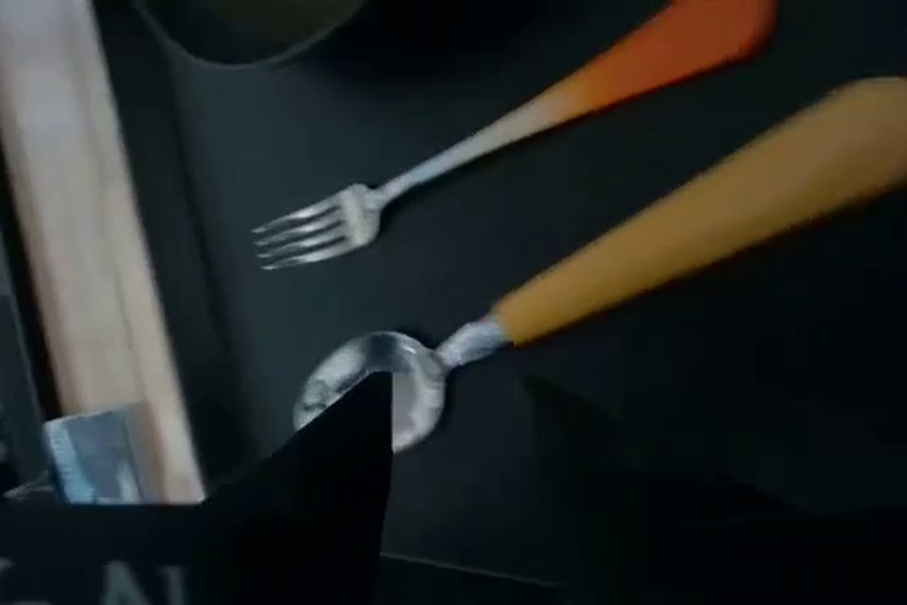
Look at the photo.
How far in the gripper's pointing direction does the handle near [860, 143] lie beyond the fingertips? 2.5 centimeters
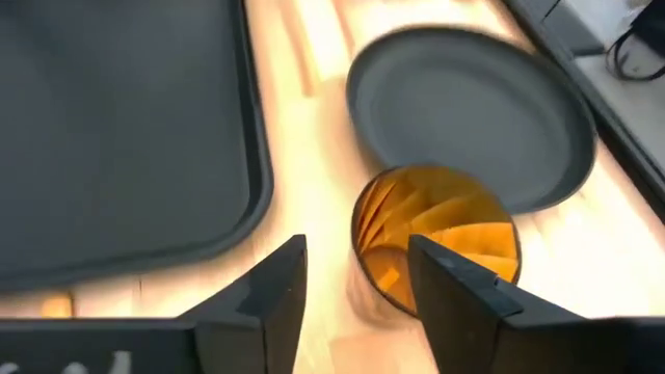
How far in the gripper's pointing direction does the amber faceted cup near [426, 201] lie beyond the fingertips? 8.9 centimeters
